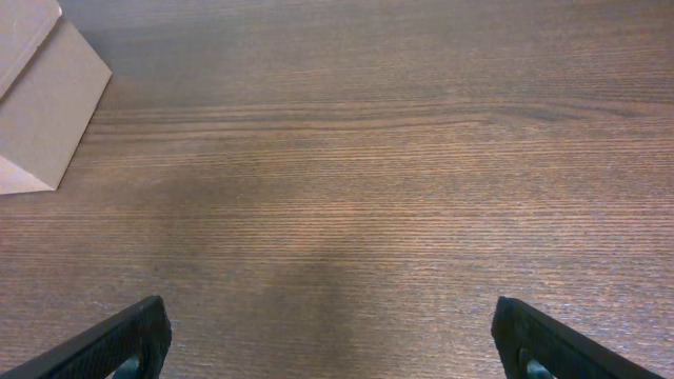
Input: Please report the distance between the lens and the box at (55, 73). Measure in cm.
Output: 25.9
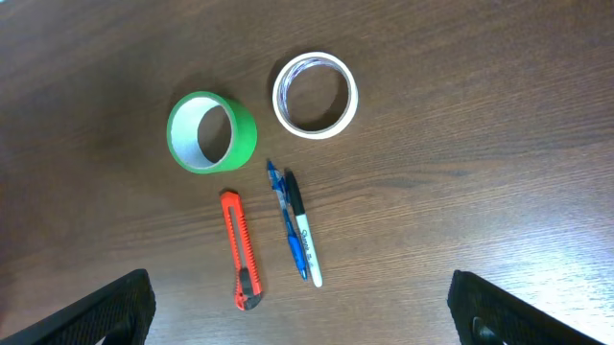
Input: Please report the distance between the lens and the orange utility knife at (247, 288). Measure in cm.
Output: 38.0
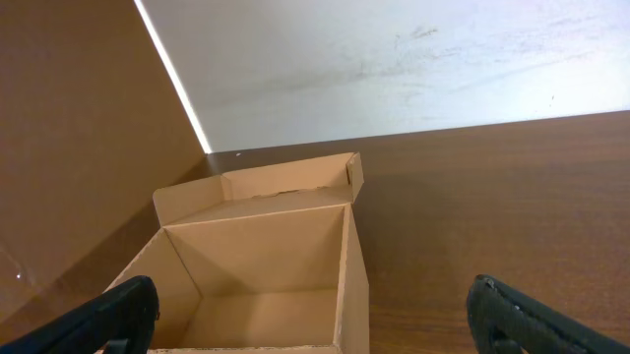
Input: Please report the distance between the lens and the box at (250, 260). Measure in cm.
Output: 31.9
